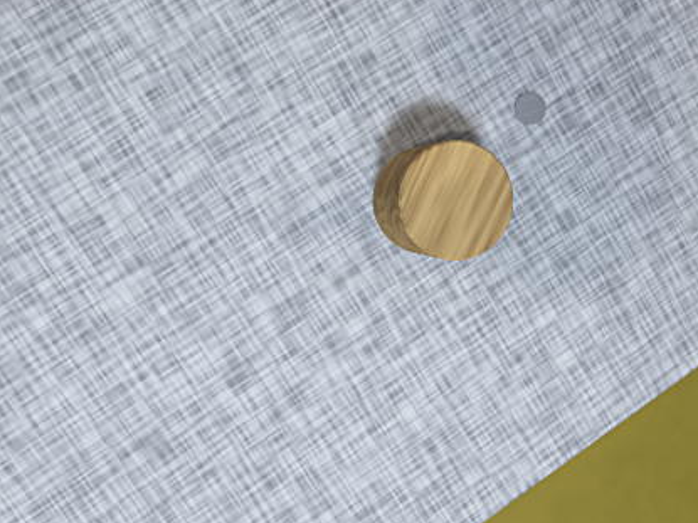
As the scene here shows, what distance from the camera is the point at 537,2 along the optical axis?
42.5cm

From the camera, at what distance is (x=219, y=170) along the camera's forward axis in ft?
1.283

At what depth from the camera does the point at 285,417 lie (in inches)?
16.17

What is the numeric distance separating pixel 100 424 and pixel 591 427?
27.7 cm

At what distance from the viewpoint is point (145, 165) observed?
0.382 metres

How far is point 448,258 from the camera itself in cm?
37.2

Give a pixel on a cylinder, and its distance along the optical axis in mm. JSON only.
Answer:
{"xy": [444, 200], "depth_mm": 369}

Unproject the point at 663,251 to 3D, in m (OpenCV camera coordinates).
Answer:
(0.184, -0.006, 0.456)

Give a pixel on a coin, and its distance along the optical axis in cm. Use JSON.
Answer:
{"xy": [530, 108], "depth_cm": 42.7}

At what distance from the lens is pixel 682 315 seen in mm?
462

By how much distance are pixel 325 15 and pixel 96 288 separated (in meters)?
0.186

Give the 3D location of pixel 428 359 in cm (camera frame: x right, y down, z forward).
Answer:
(4.4, 5.4, 42.7)

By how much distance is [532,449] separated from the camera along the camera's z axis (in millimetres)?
447

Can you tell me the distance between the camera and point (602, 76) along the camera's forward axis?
17.23 inches
